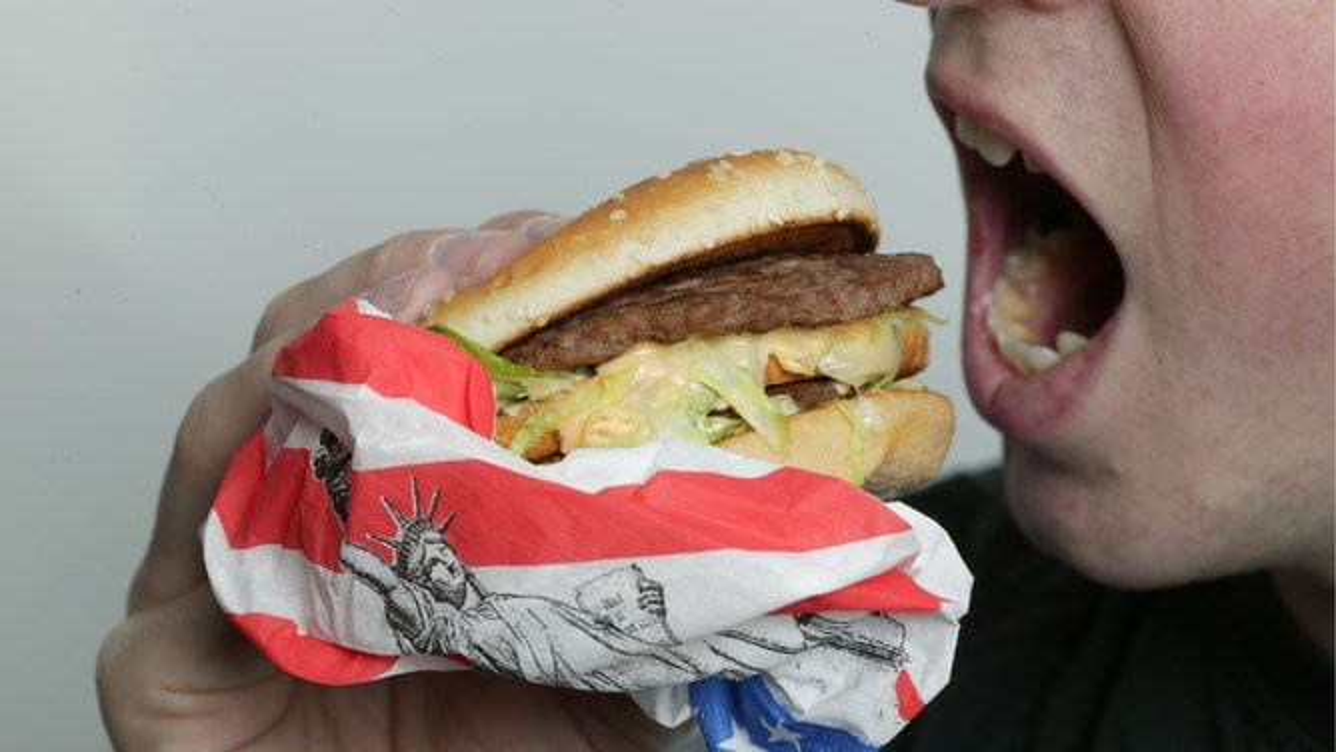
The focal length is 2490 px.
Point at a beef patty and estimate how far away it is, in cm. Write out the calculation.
Position in the image: (735, 303)
Edge pixels: (503, 351), (935, 267)
Size in pixels = sqrt((935 - 503)^2 + (351 - 267)^2) = 440 px
Real size ≈ 8.9 cm
Distance = focal length * real size / size in pixels = 2490 * 8.9 / 440 = 50.4 cm
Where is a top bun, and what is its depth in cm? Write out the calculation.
Position in the image: (669, 239)
Edge pixels: (425, 319), (857, 179)
Size in pixels = sqrt((857 - 425)^2 + (319 - 179)^2) = 454 px
Real size ≈ 9.1 cm
Distance = focal length * real size / size in pixels = 2490 * 9.1 / 454 = 49.9 cm
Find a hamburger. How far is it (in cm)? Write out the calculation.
Position in the image: (717, 327)
Edge pixels: (429, 311), (925, 335)
Size in pixels = sqrt((925 - 429)^2 + (335 - 311)^2) = 497 px
Real size ≈ 10.0 cm
Distance = focal length * real size / size in pixels = 2490 * 10.0 / 497 = 50.1 cm
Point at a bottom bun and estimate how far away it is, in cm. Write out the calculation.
Position in the image: (867, 439)
Edge pixels: (717, 445), (955, 431)
Size in pixels = sqrt((955 - 717)^2 + (445 - 431)^2) = 238 px
Real size ≈ 4.9 cm
Distance = focal length * real size / size in pixels = 2490 * 4.9 / 238 = 51.3 cm
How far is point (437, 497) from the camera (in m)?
0.455
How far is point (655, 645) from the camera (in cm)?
45.5
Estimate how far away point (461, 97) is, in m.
0.721
